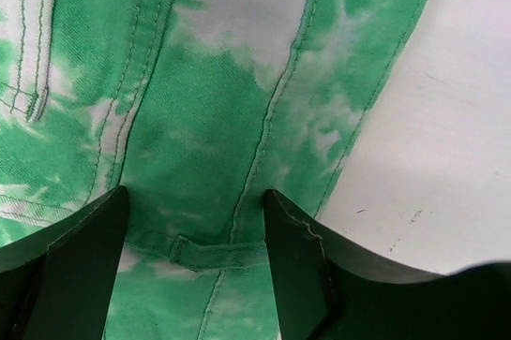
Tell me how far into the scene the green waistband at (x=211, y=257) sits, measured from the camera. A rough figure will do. Maybe 0.15 meters.
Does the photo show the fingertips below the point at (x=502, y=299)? No.
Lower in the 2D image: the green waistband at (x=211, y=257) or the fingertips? The green waistband at (x=211, y=257) is lower in the 2D image.
